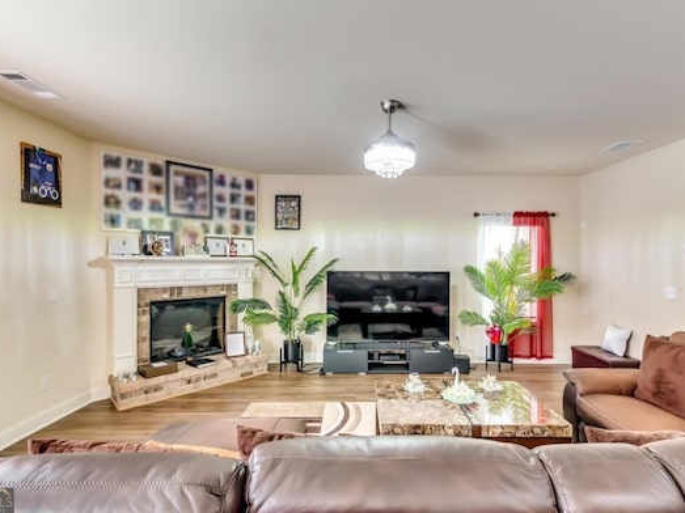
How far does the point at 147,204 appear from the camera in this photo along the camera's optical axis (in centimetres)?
436

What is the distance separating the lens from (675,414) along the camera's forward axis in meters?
2.29

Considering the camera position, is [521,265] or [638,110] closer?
[638,110]

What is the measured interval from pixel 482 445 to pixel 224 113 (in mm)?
2979

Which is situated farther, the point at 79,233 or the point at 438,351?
the point at 438,351

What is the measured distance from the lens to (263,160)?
180 inches

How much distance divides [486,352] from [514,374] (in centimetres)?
44

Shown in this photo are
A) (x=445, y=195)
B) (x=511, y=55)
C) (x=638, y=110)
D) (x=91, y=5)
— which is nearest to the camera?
(x=91, y=5)

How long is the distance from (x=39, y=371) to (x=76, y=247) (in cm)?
117

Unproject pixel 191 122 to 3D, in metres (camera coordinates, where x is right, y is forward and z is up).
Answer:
(-1.30, 3.32, 1.16)

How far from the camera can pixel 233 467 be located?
972 mm

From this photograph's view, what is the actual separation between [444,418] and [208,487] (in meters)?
1.86

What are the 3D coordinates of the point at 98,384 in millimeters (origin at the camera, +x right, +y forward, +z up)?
(-2520, 4017, -1327)

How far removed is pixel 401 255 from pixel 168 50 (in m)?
3.83

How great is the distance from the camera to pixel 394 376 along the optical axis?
4652 mm

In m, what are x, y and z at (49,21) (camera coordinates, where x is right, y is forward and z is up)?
(-1.43, 1.91, 1.15)

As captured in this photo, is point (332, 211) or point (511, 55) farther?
point (332, 211)

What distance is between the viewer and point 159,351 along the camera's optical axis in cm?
439

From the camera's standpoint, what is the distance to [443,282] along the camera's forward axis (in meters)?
5.04

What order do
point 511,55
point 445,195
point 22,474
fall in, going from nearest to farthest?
point 22,474
point 511,55
point 445,195

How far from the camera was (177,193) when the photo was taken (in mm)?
4603

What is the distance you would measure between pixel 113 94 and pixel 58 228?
1577mm

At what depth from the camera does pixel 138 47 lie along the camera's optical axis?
212 centimetres
